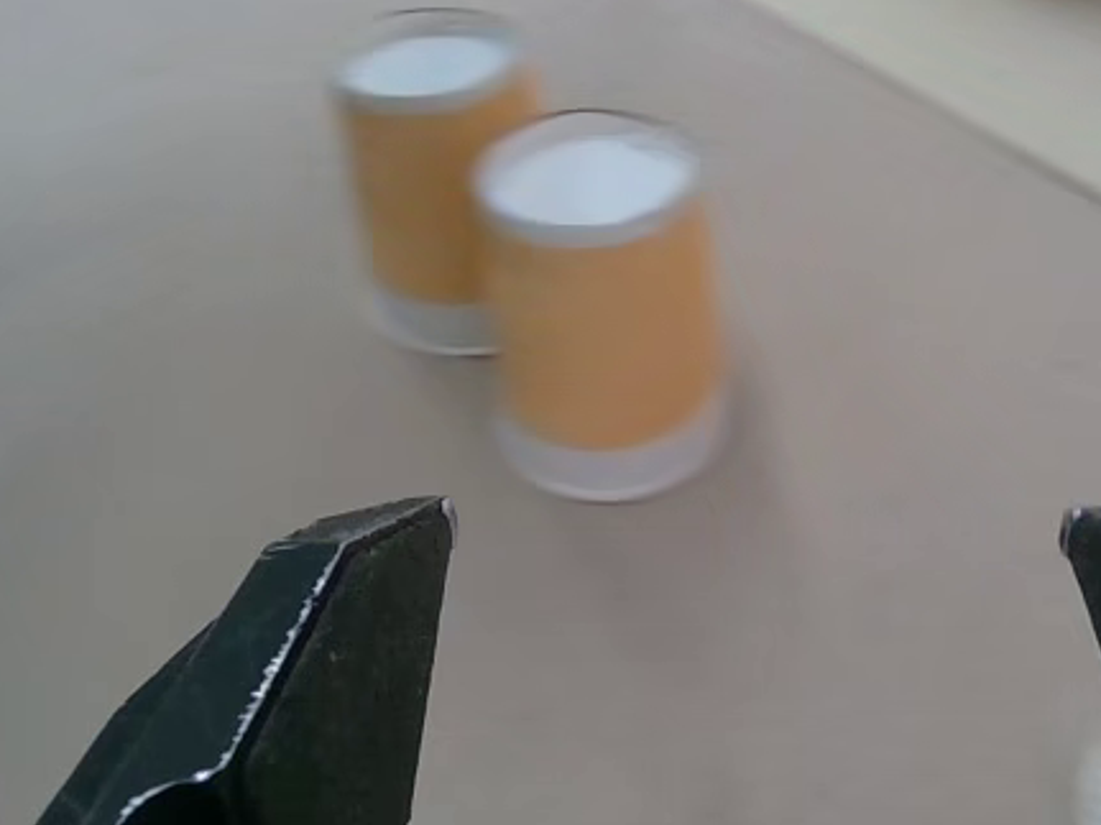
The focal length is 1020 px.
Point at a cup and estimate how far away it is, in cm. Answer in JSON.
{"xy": [611, 415], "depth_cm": 26.8}
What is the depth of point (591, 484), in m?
0.286
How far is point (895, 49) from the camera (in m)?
0.458
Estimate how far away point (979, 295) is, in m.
0.345
